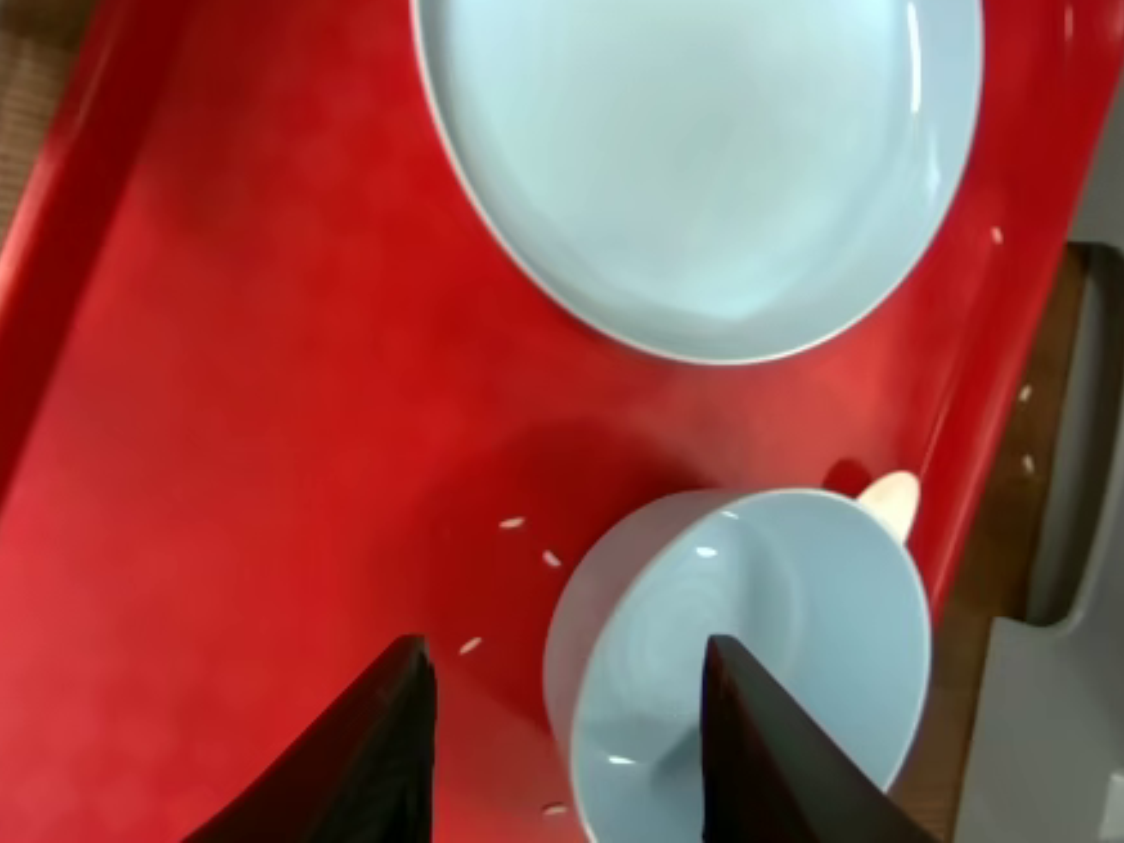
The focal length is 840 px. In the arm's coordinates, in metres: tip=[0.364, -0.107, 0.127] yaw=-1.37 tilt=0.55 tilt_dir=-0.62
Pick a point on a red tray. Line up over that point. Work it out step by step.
Red tray: pixel (279, 389)
Where the gripper would land: (360, 465)
Offset right in the picture ≈ -0.020 m
Offset up in the picture ≈ 0.021 m
Picture right, in the arm's axes = (cos(yaw), sin(yaw)) = (cos(-1.37), sin(-1.37)) = (0.199, -0.980)
Picture up, in the arm's axes = (-sin(yaw), cos(yaw)) = (0.980, 0.199)
Move = offset right × picture right + offset up × picture up = -0.020 × (0.199, -0.980) + 0.021 × (0.980, 0.199) = (0.017, 0.024) m
Goal = tip + move = (0.364, -0.107) + (0.017, 0.024) = (0.381, -0.083) m
Distance to move = √(0.017² + 0.024²) = 0.029 m
Lined up before moving (within 0.02 m)? 0.029 ≥ 0.02, so no
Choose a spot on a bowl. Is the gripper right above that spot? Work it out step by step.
Bowl: pixel (703, 73)
Where the gripper would land: (360, 465)
Offset right in the picture ≈ 0.100 m
Offset up in the picture ≈ 0.111 m
Picture right, in the arm's axes = (cos(yaw), sin(yaw)) = (cos(-1.37), sin(-1.37)) = (0.199, -0.980)
Picture up, in the arm's axes = (-sin(yaw), cos(yaw)) = (0.980, 0.199)
Move = offset right × picture right + offset up × picture up = 0.100 × (0.199, -0.980) + 0.111 × (0.980, 0.199) = (0.129, -0.076) m
Goal = tip + move = (0.364, -0.107) + (0.129, -0.076) = (0.493, -0.183) m
Distance to move = √(0.129² + (-0.076)²) = 0.150 m
Lined up (within 0.02 m)? 0.150 ≥ 0.02, so no
